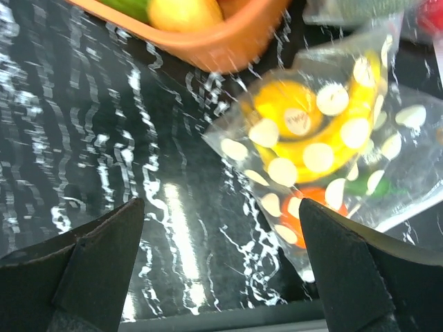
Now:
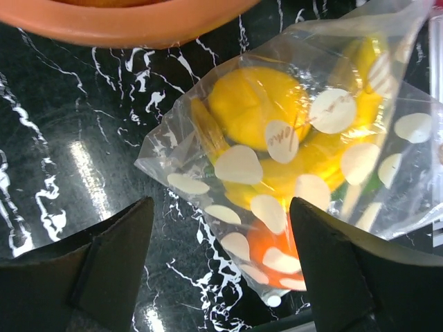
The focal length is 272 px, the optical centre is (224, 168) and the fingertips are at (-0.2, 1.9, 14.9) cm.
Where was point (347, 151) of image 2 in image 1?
[344, 125]
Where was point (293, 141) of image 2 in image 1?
[307, 121]
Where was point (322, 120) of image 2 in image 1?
[325, 106]
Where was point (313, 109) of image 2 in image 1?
[318, 100]
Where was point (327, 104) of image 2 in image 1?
[328, 96]
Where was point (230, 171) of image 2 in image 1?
[259, 136]
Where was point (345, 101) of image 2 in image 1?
[341, 92]
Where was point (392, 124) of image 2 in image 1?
[393, 115]
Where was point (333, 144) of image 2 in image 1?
[333, 121]
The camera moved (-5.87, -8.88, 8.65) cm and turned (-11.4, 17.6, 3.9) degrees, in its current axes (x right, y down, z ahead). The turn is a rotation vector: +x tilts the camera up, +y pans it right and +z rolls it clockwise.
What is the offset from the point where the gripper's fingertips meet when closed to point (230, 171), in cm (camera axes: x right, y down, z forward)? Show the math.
Match in image 1: (259, 136)
Lens distortion: small
Corrected for the turn = (259, 136) rotated by (11.4, -17.6, -3.9) degrees = (170, 79)
Shift in y = 79 - 171 = -92 px
Pixels from centre = 79 - 168 = -89 px
Depth = (focal length × move down - pixels from centre × move ahead) / shift = (272 × (-8.88) - (-89) × 8.65) / (-92) = (-2415.36 - (-769.85)) / (-92) = -1645.51 / (-92) = 17.9 cm
Right of the camera = (x - centre x) × depth / focal length = (230 - 224) × 17.9 / 272 = 0.4 cm
Down from the camera = (y - centre y) × depth / focal length = (171 - 168) × 17.9 / 272 = 0.2 cm
From the fingertips = (right, down, depth) - fingertips = (0.4, 0.2, 17.9) - (-0.2, 1.9, 14.9) = (0.6, -1.7, 3.0) cm
Between the fingers? no
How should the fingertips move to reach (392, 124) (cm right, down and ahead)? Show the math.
Match in image 1: (393, 115)
Lens distortion: small
Corrected for the turn = (393, 115) rotated by (11.4, -17.6, -3.9) degrees = (294, 58)
Shift in x = 294 - 392 = -98 px
Pixels from centre = 294 - 224 = 70 px
Depth = (focal length × move right - pixels from centre × move ahead) / shift = (272 × (-5.87) - 70 × 8.65) / (-98) = (-1596.64 - 605.5) / (-98) = -2202.14 / (-98) = 22.5 cm
Right of the camera = (x - centre x) × depth / focal length = (392 - 224) × 22.5 / 272 = 13.9 cm
Down from the camera = (y - centre y) × depth / focal length = (124 - 168) × 22.5 / 272 = -3.6 cm
From the fingertips = (right, down, depth) - fingertips = (13.9, -3.6, 22.5) - (-0.2, 1.9, 14.9) = (14.1, -5.5, 7.6) cm
Between the fingers? no
